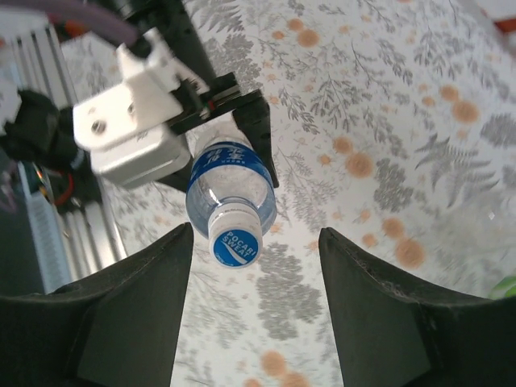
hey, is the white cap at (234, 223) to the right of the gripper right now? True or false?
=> false
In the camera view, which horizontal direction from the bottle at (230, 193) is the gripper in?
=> right
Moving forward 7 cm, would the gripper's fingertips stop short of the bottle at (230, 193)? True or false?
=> false
